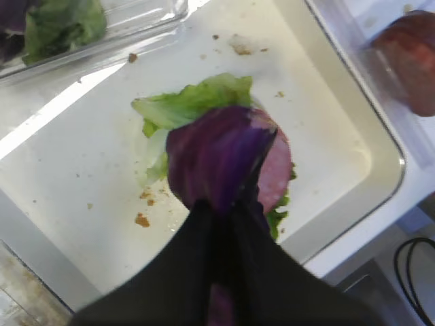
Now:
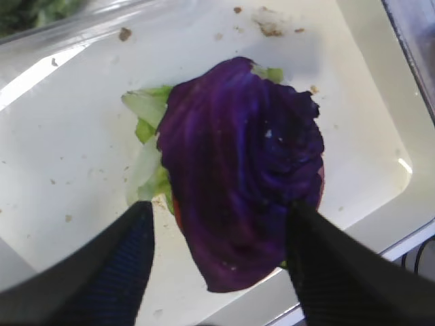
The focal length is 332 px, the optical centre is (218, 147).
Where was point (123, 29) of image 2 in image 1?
[131, 54]
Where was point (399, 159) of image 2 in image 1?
[359, 149]
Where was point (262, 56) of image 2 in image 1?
[236, 69]
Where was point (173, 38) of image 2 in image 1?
[169, 59]
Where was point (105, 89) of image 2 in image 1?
[118, 100]
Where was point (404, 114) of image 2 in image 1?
[353, 109]
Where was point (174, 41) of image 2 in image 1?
[169, 61]
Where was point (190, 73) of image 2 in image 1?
[183, 84]
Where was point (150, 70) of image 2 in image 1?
[152, 84]
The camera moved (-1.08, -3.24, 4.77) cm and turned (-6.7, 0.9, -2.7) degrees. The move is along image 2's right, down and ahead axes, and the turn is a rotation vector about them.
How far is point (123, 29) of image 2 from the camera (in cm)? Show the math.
In image 1: (131, 54)
Lens distortion: small
Without the rotation = (131, 54) rotated by (6.7, -0.9, 2.7) degrees = (127, 6)
Parallax in y = 6 - 29 = -23 px
Pixels from centre = 6 - 147 = -141 px
Depth = (focal length * move down - pixels from centre * move ahead) / parallax = (332 * (-3.24) - (-141) * 4.77) / (-23) = (-1075.68 - (-672.57)) / (-23) = -403.11 / (-23) = 17.5 cm
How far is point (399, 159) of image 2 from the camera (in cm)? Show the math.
In image 1: (359, 149)
Lens distortion: small
Without the rotation = (359, 149) rotated by (6.7, -0.9, 2.7) degrees = (354, 117)
Parallax in x = 354 - 399 = -45 px
Pixels from centre = 354 - 218 = 136 px
Depth = (focal length * move right - pixels from centre * move ahead) / parallax = (332 * (-1.08) - 136 * 4.77) / (-45) = (-358.56 - 648.72) / (-45) = -1007.28 / (-45) = 22.4 cm
